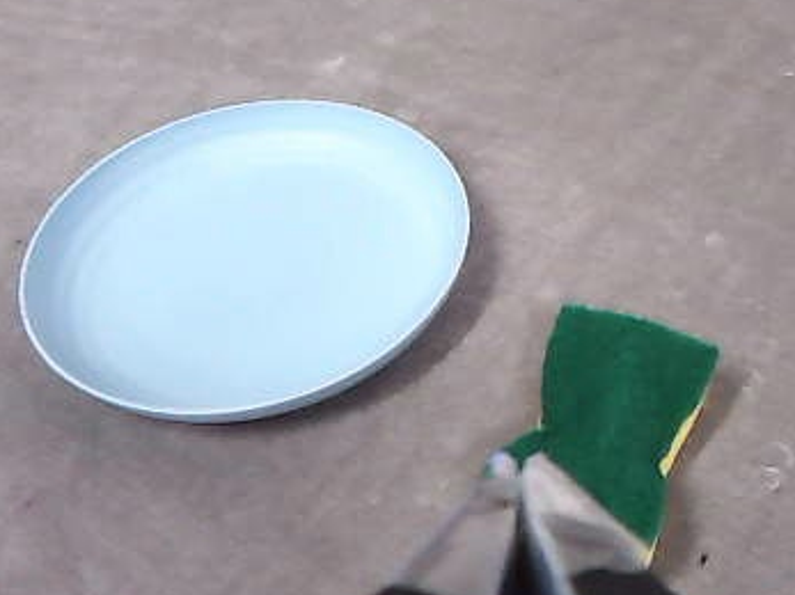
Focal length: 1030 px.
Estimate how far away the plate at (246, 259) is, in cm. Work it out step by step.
Real size ≈ 20.0 cm
Opposite edges: (22, 305), (469, 216)
Apparent size = √((469 - 22)² + (305 - 216)²) = 456 px
Distance from the camera = focal length · real size / apparent size = 1030 · 20.0 / 456 = 45.2 cm
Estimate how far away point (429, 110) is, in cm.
56.8
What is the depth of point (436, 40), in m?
0.613
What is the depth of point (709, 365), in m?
0.403
